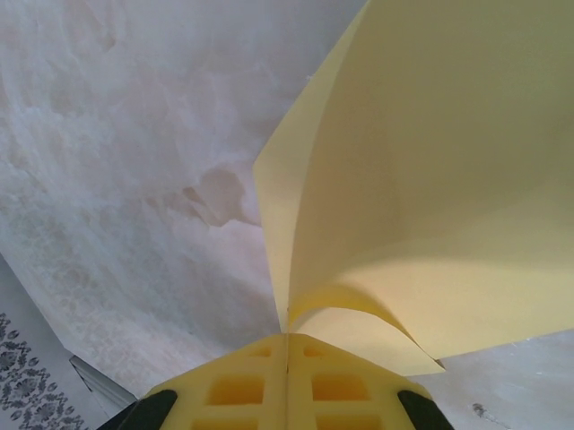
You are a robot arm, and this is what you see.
**The spot at pixel column 468, row 380 or the spot at pixel column 131, row 126, which one's closer?
[1] the spot at pixel column 468, row 380 [2] the spot at pixel column 131, row 126**
[1]

**Is the camera closer to the spot at pixel column 243, row 348 than to the spot at pixel column 217, row 331?
[1] Yes [2] No**
[1]

**How far do you reckon the spot at pixel column 131, row 126 is from the spot at pixel column 468, row 380?
[1] 0.170 m [2] 0.351 m**
[1]

**what is distance of the spot at pixel column 465, row 262 to the camera
[1] 0.206 m [2] 0.951 m [3] 0.443 m [4] 0.096 m**
[4]

**Could you estimate how far the spot at pixel column 183, row 108 is from the camera?
[1] 0.322 m [2] 0.135 m [3] 0.498 m [4] 0.208 m**
[2]

**Estimate depth: the spot at pixel column 493, row 262.
[1] 0.388 m [2] 0.092 m [3] 0.189 m**
[2]

